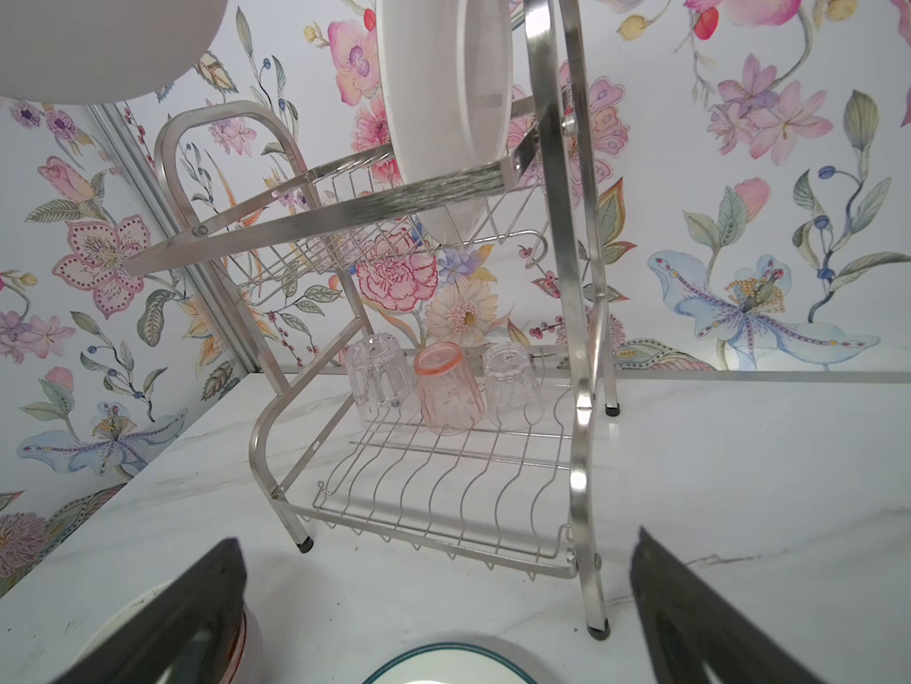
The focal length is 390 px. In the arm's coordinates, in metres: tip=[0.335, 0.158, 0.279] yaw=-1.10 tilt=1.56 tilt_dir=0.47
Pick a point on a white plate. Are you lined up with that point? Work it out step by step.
White plate: at (450, 672)
Spot straight below the gripper: below the picture
Gap right in the picture ≈ -0.056 m
Gap up in the picture ≈ 0.090 m
Picture right, in the arm's axes = (cos(yaw), sin(yaw)) = (cos(-1.10), sin(-1.10)) = (0.454, -0.891)
Picture up, in the arm's axes = (-sin(yaw), cos(yaw)) = (0.891, 0.454)
Move = gap right × picture right + gap up × picture up = -0.056 × (0.454, -0.891) + 0.090 × (0.891, 0.454) = (0.055, 0.091) m
New position = tip + move = (0.335, 0.158) + (0.055, 0.091) = (0.390, 0.249) m
Distance to move = √(0.055² + 0.091²) = 0.106 m
Lined up (within 0.02 m)? 0.106 ≥ 0.02, so no
